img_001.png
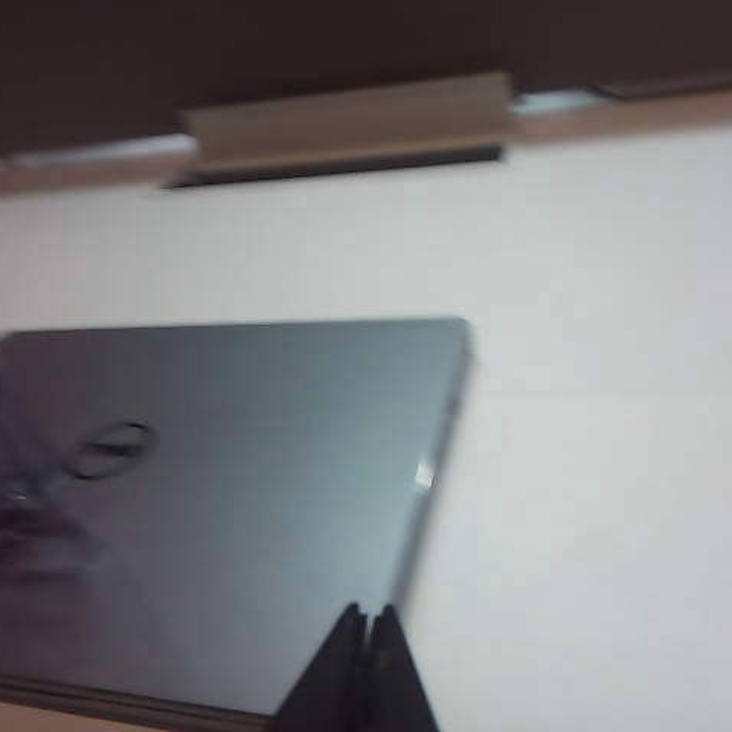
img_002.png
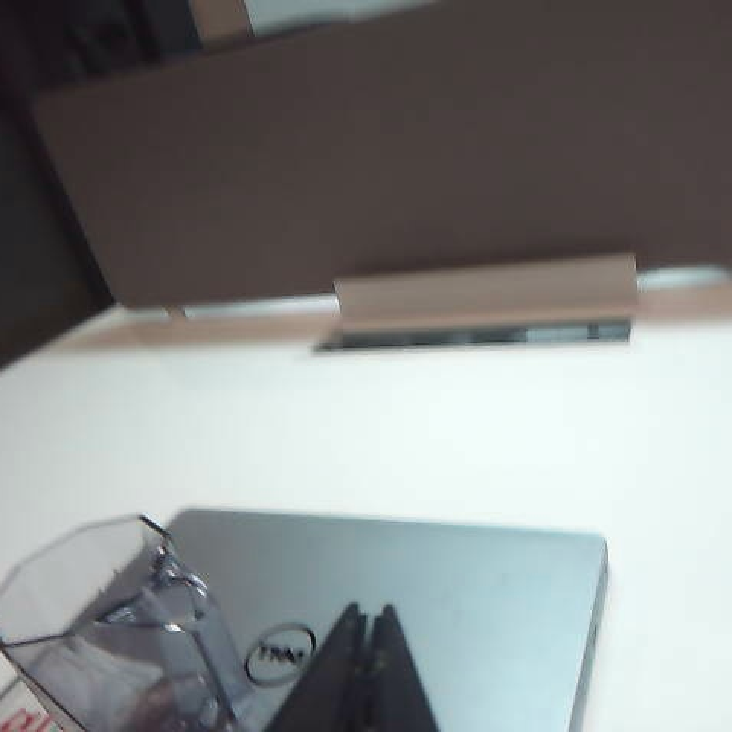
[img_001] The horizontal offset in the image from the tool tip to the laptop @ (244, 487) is 3.1 in left.
